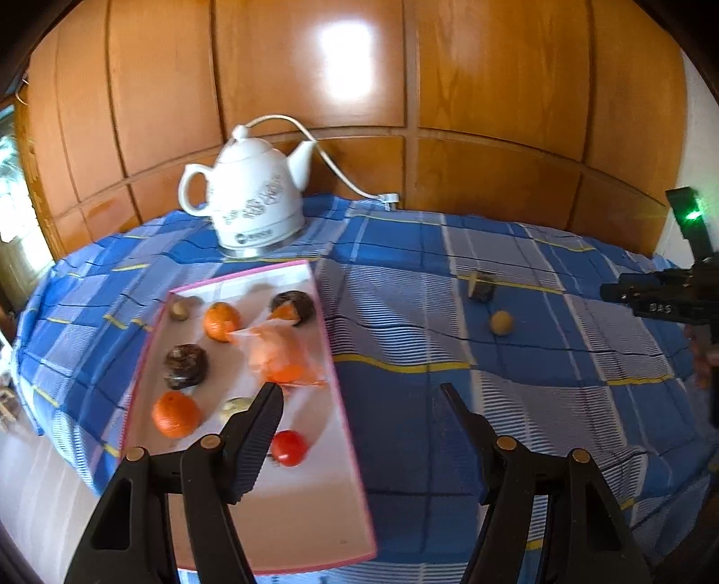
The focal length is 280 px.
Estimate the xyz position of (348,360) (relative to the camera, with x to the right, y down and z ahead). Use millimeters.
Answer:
(-9, 41, 242)

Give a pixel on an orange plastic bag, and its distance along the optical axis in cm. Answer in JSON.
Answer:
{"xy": [278, 355], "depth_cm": 19.6}

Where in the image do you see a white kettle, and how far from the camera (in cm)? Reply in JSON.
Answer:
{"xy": [254, 197], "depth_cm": 34.2}

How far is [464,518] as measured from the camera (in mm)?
137

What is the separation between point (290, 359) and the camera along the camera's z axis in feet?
0.657

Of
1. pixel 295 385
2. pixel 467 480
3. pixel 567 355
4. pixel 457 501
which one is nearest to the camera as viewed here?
pixel 467 480

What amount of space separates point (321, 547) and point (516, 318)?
0.977 ft

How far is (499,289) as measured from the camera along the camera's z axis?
324mm

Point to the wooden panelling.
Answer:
(494, 90)

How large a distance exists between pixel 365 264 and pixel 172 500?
0.337 metres

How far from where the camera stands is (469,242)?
410 mm

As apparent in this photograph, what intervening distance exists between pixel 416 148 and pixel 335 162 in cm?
16.1

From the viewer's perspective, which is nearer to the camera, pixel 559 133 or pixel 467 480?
pixel 467 480

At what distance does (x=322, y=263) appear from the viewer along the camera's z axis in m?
0.350

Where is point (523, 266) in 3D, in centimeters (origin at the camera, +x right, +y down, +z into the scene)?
(25.0, -7.1, 35.9)

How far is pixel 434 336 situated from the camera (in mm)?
265

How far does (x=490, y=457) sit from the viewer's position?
0.067 m

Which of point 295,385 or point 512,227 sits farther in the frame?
point 512,227

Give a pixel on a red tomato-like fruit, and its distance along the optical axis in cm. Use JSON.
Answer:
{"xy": [289, 447], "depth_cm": 16.4}

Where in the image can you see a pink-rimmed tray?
(346, 449)

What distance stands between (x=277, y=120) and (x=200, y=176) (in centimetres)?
24.7

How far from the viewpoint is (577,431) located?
0.173 m
